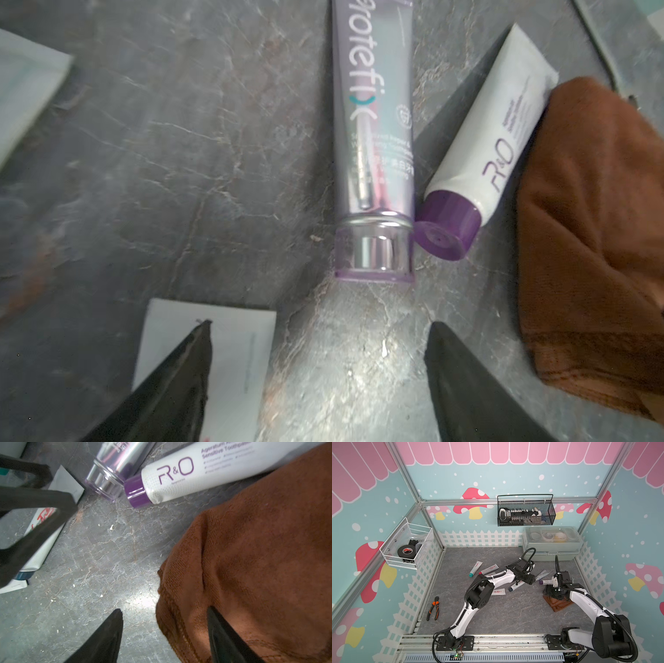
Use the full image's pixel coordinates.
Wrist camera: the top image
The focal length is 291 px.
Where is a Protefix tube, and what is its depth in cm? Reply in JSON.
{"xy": [374, 111], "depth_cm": 13.0}
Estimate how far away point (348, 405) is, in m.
0.13
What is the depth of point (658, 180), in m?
0.19
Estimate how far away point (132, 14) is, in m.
0.13
